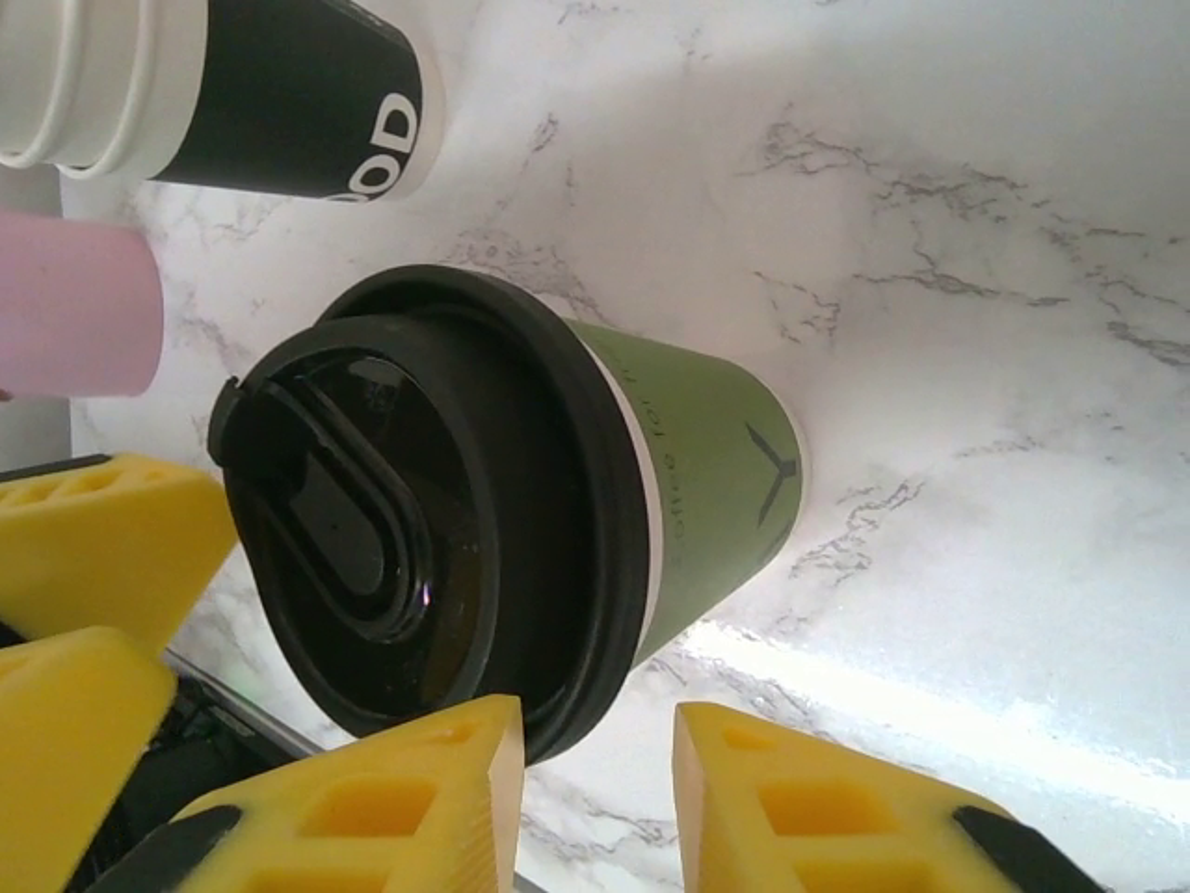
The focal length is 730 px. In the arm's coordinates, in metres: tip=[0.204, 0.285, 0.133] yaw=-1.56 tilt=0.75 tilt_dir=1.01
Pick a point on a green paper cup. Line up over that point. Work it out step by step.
Green paper cup: at (489, 493)
Going straight down, the gripper lands at: (891, 571)
Offset right in the picture ~ -0.016 m
Offset up in the picture ~ 0.030 m
Picture right, in the arm's axes = (cos(yaw), sin(yaw)) = (cos(-1.56), sin(-1.56)) = (0.011, -1.000)
Picture up, in the arm's axes = (-sin(yaw), cos(yaw)) = (1.000, 0.011)
Move = offset right * picture right + offset up * picture up = -0.016 * (0.011, -1.000) + 0.030 * (1.000, 0.011) = (0.030, 0.016) m
Goal = tip + move = (0.204, 0.285) + (0.030, 0.016) = (0.234, 0.301) m
Distance to move = sqrt(0.030**2 + 0.016**2) = 0.034 m
Lined up to begin with (within 0.02 m)? 0.034 >= 0.02, so no
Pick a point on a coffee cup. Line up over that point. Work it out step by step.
Coffee cup: at (290, 97)
Going straight down, the gripper lands at: (891, 571)
Offset right in the picture ~ -0.160 m
Offset up in the picture ~ 0.138 m
Picture right, in the arm's axes = (cos(yaw), sin(yaw)) = (cos(-1.56), sin(-1.56)) = (0.011, -1.000)
Picture up, in the arm's axes = (-sin(yaw), cos(yaw)) = (1.000, 0.011)
Move = offset right * picture right + offset up * picture up = -0.160 * (0.011, -1.000) + 0.138 * (1.000, 0.011) = (0.136, 0.162) m
Goal = tip + move = (0.204, 0.285) + (0.136, 0.162) = (0.340, 0.447) m
Distance to move = sqrt(0.136**2 + 0.162**2) = 0.212 m
Lined up to begin with (within 0.02 m)? 0.212 >= 0.02, so no
